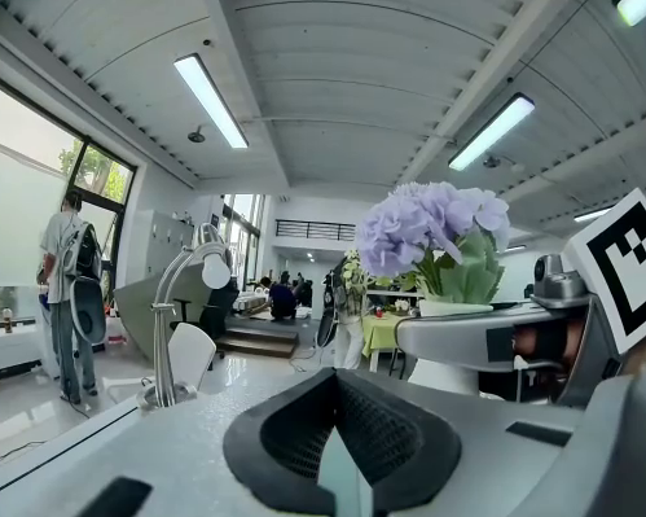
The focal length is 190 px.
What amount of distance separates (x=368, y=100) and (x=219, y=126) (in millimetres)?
1457

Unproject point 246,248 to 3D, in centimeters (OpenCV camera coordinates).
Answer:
(-178.4, -25.6, 445.1)

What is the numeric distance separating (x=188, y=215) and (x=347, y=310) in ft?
9.028

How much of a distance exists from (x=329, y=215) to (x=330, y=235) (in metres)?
0.436

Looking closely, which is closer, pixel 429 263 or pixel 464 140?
pixel 429 263

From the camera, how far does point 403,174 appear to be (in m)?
2.819

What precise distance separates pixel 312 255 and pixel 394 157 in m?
2.954

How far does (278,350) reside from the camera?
2.481 m

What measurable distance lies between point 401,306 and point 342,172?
2213 mm

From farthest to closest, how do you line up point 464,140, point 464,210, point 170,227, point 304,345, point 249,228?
point 249,228 > point 304,345 > point 170,227 > point 464,140 > point 464,210

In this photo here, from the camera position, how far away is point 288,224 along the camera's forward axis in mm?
4481

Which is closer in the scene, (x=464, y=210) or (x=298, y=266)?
(x=464, y=210)

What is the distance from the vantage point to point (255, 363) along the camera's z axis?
7.224 feet

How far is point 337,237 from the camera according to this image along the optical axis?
4389 mm

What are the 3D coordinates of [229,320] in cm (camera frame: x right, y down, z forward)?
(-153.7, 99.8, 295.8)

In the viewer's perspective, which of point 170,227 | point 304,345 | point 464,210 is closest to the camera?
point 464,210

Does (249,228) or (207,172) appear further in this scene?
(249,228)

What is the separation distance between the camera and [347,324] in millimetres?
2075

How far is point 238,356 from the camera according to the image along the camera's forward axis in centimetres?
231.0

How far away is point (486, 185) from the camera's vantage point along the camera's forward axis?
2.582 metres

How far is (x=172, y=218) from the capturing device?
2394mm

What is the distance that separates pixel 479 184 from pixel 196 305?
15.498ft

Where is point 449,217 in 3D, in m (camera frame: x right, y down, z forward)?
(0.086, -0.030, 0.118)
